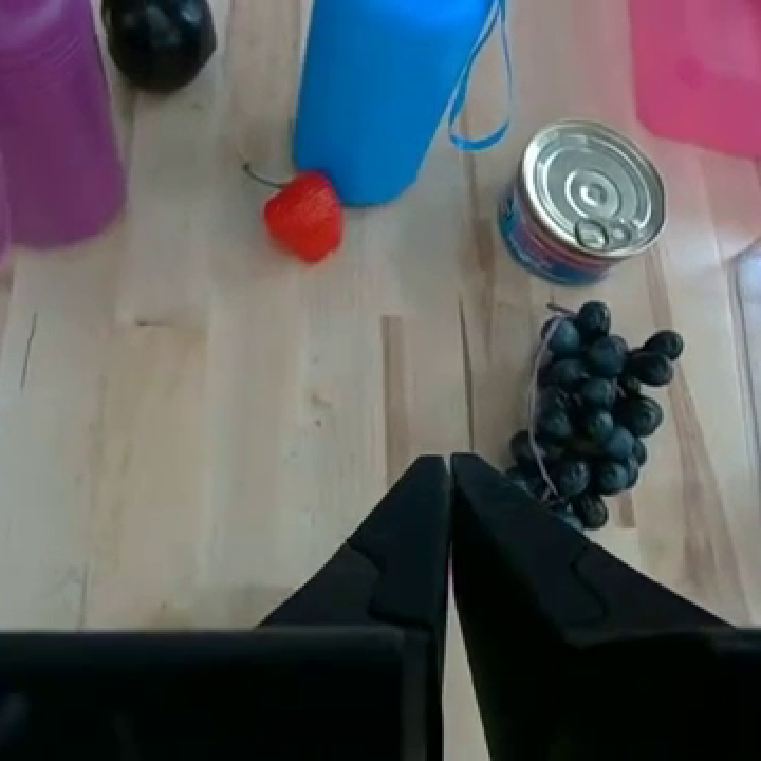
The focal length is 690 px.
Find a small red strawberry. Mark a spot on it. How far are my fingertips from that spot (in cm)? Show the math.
Where the fingertips would meet: at (461, 493), depth ≈ 10.9 cm
Small red strawberry: at (305, 218), depth ≈ 33.8 cm
Forward = object depth - fingertip depth = 33.8 - 10.9 = 22.9 cm
Right of the fingertips ≈ -5.4 cm
Down from the fingertips ≈ -9.6 cm
Straight-line distance = √(forward² + right² + down²) = √(22.9² + (-5.4)² + (-9.6)²) = 25.4 cm
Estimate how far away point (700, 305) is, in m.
0.41
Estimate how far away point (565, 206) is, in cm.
36.4
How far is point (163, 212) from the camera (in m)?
0.35
